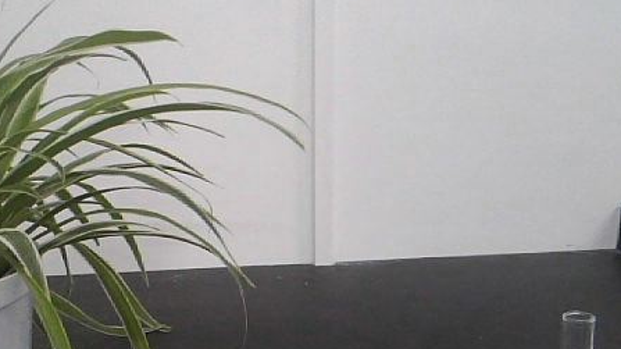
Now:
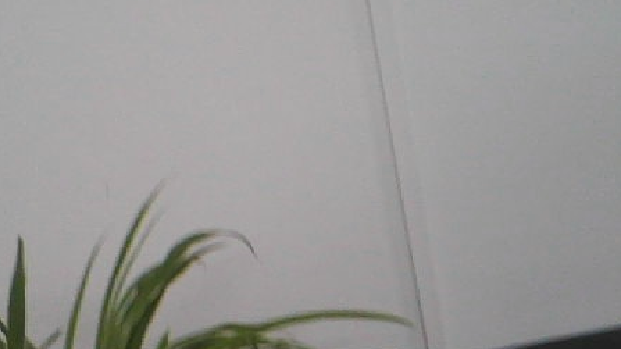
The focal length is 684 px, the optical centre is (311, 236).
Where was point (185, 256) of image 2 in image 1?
[74, 53]
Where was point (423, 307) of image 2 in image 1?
[316, 204]
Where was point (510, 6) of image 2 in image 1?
out of view
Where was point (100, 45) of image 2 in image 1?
out of view
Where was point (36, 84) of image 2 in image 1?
out of view
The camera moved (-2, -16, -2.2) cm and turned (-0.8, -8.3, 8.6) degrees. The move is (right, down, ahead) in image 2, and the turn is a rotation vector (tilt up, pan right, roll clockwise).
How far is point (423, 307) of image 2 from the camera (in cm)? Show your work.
Same point in image 1: (316, 204)
Lens distortion: small
With the camera's turn undone = (316, 204) rotated by (0.8, 8.3, -8.6) degrees = (410, 186)
Parallax in y = 186 - 307 = -121 px
Pixels from centre = 186 - 236 = -50 px
Depth = (focal length × move down - pixels from centre × move ahead) / parallax = (684 × (-16) - (-50) × (-2.2)) / (-121) = (-10944 - 110) / (-121) = -11054 / (-121) = 91.4 cm
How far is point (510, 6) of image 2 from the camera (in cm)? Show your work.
Same point in image 1: out of view, so can't triangulate
Depth by eye ≈ 83.8 cm
